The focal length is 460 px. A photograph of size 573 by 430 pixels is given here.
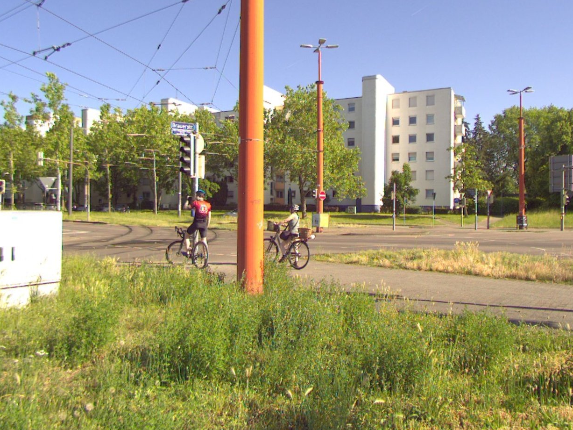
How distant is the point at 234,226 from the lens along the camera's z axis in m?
7.66

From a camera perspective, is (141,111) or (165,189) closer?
(141,111)

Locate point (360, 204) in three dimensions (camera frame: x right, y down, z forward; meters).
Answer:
(11.44, -1.63, 71.75)

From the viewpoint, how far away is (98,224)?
33760 mm

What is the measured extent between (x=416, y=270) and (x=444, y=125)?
64215 mm

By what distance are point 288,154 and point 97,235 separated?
33.1m

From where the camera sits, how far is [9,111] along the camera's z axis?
161 feet

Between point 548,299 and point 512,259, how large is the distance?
13.8ft

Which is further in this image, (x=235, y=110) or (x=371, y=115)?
(x=371, y=115)

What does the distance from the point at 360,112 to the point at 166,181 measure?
3277 centimetres

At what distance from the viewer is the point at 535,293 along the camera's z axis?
8211mm

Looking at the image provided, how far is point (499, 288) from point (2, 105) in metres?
54.7

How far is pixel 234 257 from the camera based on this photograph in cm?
764

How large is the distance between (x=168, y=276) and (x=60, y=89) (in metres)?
44.2

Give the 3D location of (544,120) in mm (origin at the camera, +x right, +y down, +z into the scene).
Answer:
(44056, -15518, 79205)

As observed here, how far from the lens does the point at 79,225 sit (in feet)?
105

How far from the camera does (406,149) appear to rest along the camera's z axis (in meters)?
72.5

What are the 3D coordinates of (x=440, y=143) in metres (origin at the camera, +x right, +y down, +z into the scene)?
(23.36, -10.40, 70.10)

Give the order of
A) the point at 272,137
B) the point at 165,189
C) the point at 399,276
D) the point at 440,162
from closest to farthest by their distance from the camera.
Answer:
the point at 399,276 < the point at 272,137 < the point at 440,162 < the point at 165,189

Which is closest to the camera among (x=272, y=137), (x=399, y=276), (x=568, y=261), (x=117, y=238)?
(x=399, y=276)

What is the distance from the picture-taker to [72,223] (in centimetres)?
3501

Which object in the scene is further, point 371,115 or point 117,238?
point 371,115

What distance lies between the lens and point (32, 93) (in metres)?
43.7
